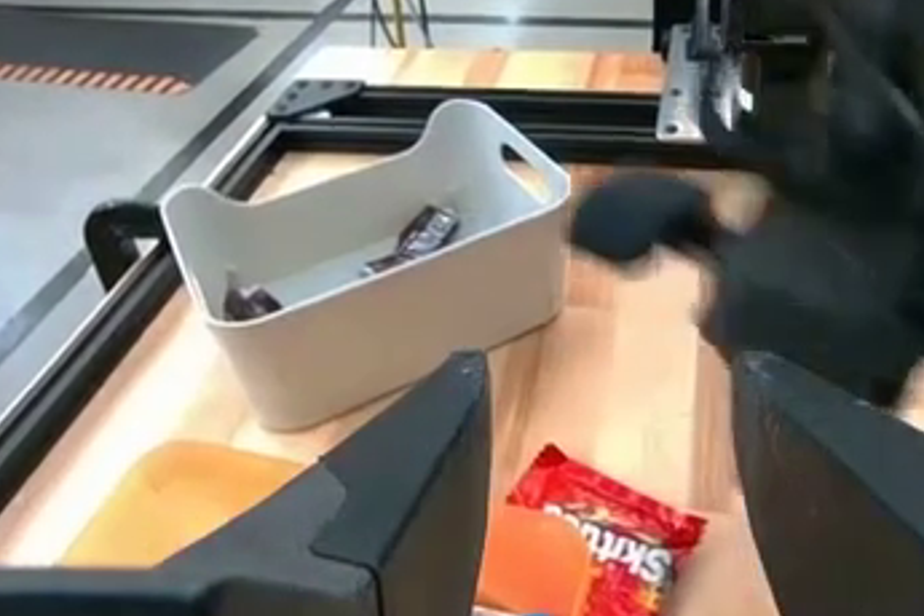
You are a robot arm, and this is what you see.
The red packet @ 644,536 is the target. How far do I shift sideways and vertically to align, in centimeters?
Right 3.6 centimetres, down 19.2 centimetres.

If I'm looking through this camera, how far away is the red packet @ 644,536, in centimeters?
Approximately 37.1 centimetres.

To aim straight at the orange tray @ 196,483, how far up or down in the gripper's own frame should the gripper travel, in centimeters?
Down 15.5 centimetres.

The orange tray @ 196,483, left or right of the fingertips, and how much, in centimeters?
Left 14.6 centimetres.

If the hand keeps moving straight where it points, how far until the fingertips are level with the orange tray @ 196,483, in centimeters?
Approximately 19.3 centimetres.

